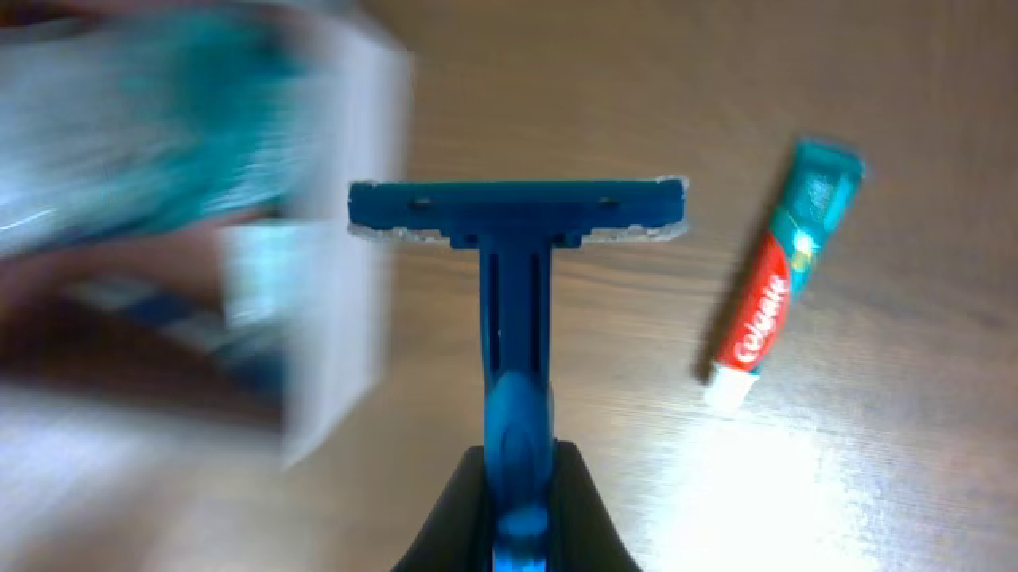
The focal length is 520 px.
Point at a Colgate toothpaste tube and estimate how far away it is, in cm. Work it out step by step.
Pixel: (824, 175)
Edge pixels: (733, 407), (836, 147)
Size in pixels = sqrt((836 - 733)^2 + (407 - 147)^2) = 280 px
True size: about 14.3 cm
Depth = focal length * true size / size in pixels = 520 * 14.3 / 280 = 26.6 cm
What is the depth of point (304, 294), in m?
0.281
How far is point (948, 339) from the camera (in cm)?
27.5
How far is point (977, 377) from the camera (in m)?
0.278
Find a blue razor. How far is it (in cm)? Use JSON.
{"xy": [514, 220], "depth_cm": 7.3}
